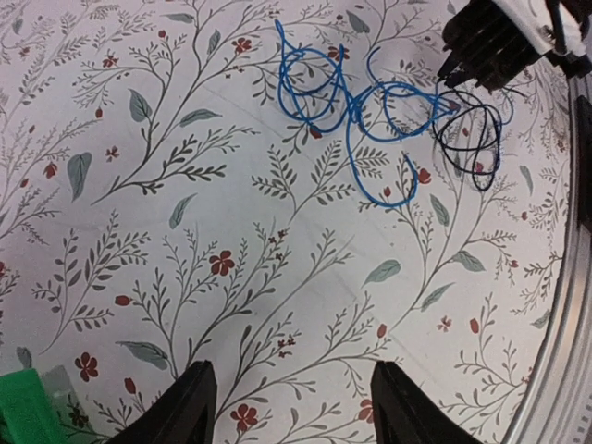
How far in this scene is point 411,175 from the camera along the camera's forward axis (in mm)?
202

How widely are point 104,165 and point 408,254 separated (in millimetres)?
201

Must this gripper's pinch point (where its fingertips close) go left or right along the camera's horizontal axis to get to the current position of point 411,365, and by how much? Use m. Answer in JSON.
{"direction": "right", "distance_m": 0.071}

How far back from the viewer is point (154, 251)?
167 millimetres

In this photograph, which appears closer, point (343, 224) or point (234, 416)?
point (234, 416)

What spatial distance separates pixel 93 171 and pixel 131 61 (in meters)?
0.094

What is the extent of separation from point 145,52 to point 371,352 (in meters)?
0.263

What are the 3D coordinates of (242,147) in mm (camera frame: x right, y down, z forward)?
(-31, -43, 191)

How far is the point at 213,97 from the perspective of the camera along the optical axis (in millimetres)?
198

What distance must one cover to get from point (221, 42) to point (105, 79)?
0.306ft

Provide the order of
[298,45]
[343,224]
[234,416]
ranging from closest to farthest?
[234,416] → [343,224] → [298,45]

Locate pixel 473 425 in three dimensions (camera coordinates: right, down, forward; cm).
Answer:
(12.3, 14.2, 16.0)

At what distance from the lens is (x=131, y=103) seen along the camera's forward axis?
0.623 feet

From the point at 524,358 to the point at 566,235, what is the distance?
12.2 cm

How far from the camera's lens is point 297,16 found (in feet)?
0.761

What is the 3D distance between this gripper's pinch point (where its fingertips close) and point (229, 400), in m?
0.082

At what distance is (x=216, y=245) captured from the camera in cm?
17.3

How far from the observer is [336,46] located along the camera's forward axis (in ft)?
0.742

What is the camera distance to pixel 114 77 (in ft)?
0.637

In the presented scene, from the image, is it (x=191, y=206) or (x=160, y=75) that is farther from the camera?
(x=160, y=75)

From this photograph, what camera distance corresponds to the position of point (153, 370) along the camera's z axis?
0.149 meters

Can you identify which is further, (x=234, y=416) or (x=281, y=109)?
(x=281, y=109)

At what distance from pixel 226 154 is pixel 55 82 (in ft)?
0.539

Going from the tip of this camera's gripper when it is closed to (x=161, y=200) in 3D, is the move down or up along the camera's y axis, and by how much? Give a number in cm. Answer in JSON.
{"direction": "up", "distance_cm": 6.2}

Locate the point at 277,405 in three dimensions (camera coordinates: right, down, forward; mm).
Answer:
(-9, 103, 153)

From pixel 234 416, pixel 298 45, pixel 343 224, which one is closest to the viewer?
pixel 234 416

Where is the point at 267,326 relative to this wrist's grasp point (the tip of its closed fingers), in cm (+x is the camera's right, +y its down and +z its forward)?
(-1.4, 0.7, 7.1)
